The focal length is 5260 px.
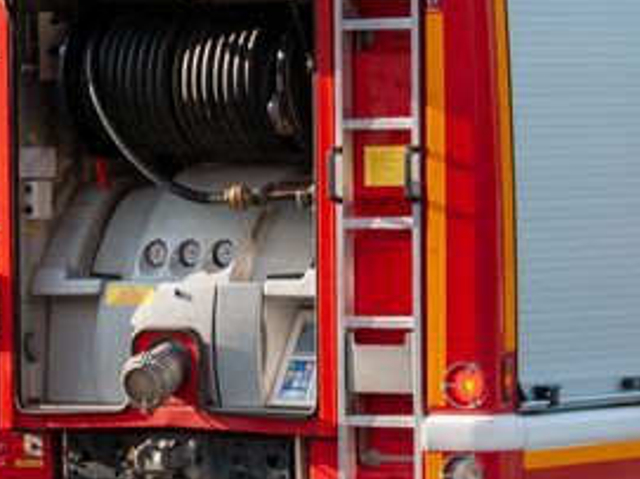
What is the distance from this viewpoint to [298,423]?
1587cm

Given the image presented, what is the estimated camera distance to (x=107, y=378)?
16.8 meters

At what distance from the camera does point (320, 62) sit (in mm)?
15716

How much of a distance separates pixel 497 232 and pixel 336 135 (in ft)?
2.19

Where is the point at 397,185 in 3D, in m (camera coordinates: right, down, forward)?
(0.23, -0.16, 15.47)

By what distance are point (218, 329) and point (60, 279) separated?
961 mm

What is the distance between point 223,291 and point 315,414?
28.0 inches

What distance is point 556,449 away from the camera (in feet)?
50.8

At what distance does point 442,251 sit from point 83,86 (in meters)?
2.13

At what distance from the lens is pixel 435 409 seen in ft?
50.4

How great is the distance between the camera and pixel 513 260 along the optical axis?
15.4 meters

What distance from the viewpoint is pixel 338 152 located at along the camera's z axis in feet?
51.3

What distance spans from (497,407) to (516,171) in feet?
2.30

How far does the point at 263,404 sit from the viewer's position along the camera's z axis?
1618cm

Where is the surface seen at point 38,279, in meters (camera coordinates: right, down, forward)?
(-0.92, 0.13, 17.17)

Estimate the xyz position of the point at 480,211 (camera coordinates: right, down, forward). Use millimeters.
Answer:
(464, -82, 15219)

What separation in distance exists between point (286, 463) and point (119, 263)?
1.33m

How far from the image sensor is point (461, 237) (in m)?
15.2
